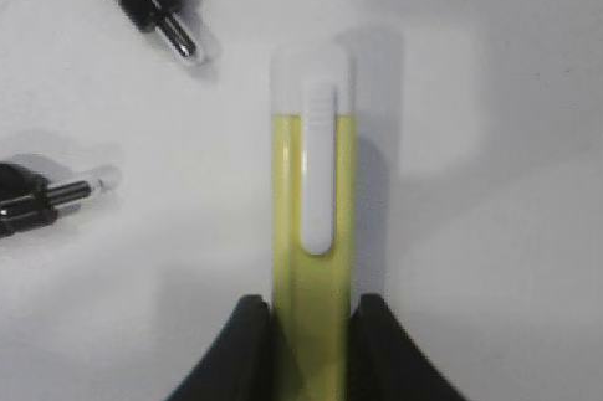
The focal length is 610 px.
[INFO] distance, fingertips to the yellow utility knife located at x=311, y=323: 1.1 centimeters
